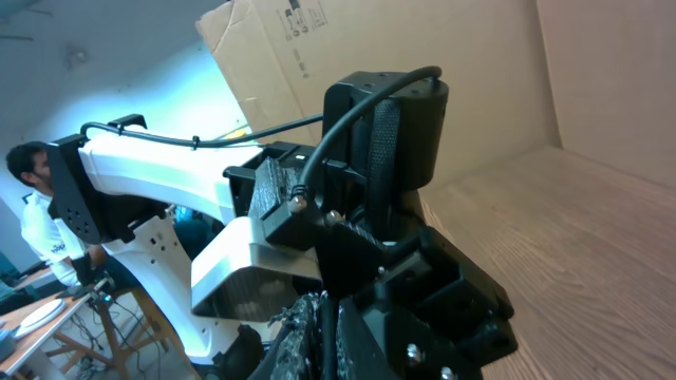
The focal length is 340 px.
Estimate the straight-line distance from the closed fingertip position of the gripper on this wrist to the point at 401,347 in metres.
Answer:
0.049

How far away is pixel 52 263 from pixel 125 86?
8.080 ft

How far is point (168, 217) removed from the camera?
0.413 m

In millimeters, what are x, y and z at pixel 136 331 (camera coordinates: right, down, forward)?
(-1399, 1011, 2400)

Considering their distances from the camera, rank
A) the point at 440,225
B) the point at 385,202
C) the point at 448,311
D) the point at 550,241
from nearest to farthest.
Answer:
the point at 448,311 → the point at 385,202 → the point at 550,241 → the point at 440,225

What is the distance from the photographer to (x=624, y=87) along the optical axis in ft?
2.129

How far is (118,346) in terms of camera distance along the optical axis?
2257 mm

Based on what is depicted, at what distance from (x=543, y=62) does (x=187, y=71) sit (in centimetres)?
348.8

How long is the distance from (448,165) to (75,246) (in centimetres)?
175.8

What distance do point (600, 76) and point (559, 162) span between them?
236mm

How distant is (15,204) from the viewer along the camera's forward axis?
3554 mm

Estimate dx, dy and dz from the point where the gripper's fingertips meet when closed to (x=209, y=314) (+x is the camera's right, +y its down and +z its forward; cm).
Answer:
(-4.9, 1.4, 3.8)

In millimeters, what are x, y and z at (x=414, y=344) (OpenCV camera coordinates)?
(31, 61, 133)

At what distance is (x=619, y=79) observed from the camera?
2.145 ft

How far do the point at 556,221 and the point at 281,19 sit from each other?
2.522 ft

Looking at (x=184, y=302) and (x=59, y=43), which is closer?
(x=184, y=302)

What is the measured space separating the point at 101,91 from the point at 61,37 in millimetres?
590

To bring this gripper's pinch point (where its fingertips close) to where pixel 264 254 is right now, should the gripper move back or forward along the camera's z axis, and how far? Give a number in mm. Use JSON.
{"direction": "forward", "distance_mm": 27}

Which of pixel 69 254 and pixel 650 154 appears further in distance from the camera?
pixel 69 254

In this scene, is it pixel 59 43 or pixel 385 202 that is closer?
pixel 385 202

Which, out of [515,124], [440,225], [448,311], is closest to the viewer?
[448,311]

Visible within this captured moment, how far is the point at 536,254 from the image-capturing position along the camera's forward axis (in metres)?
0.608

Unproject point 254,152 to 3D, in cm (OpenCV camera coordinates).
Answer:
(-6.5, -2.9, 27.7)

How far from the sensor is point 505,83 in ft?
3.095

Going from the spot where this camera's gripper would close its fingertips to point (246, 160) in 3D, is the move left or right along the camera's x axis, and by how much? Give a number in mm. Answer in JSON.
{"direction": "left", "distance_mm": 68}

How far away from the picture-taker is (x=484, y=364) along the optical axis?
153 millimetres

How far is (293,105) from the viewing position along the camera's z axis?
0.922 meters
